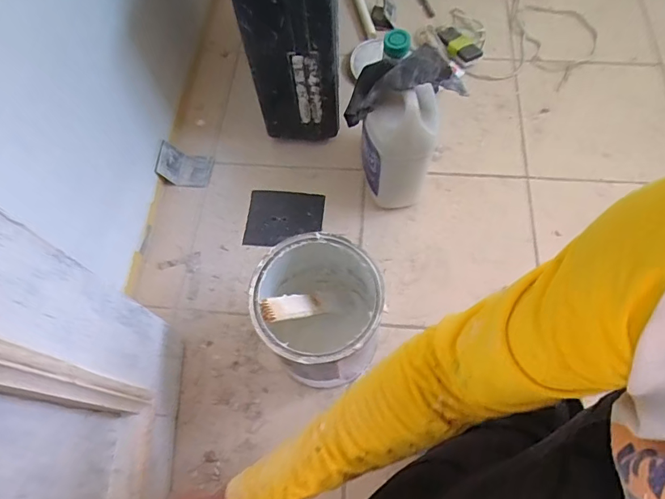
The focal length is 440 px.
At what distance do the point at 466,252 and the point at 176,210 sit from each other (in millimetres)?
546

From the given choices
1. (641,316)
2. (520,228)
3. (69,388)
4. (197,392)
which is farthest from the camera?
(520,228)

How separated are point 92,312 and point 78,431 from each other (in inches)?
5.04

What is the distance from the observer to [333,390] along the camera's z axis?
692 millimetres

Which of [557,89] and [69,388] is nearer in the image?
[69,388]

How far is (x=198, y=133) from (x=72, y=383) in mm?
641

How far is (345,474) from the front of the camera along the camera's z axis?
0.395 meters

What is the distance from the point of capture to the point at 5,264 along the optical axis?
1.168 ft

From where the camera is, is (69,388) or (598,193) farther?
(598,193)

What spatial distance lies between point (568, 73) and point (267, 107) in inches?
26.88

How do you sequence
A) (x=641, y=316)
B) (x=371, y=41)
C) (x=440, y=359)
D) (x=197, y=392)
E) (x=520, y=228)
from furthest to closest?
1. (x=371, y=41)
2. (x=520, y=228)
3. (x=197, y=392)
4. (x=440, y=359)
5. (x=641, y=316)

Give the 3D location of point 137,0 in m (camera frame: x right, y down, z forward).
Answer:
(-0.345, -0.440, 0.777)

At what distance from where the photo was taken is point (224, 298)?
0.767 meters

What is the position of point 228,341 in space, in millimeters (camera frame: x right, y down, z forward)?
(-176, 154, 738)

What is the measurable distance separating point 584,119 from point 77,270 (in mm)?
973

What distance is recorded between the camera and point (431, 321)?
0.744 metres

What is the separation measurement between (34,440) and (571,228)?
0.851 meters

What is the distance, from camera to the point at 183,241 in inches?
32.11

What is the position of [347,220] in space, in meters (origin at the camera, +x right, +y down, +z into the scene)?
(0.027, -0.054, 0.811)

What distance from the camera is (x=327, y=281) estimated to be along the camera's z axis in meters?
0.730

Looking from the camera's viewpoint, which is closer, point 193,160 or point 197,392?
point 197,392

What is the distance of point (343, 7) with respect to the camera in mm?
1010

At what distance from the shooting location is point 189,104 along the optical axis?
96.4 cm
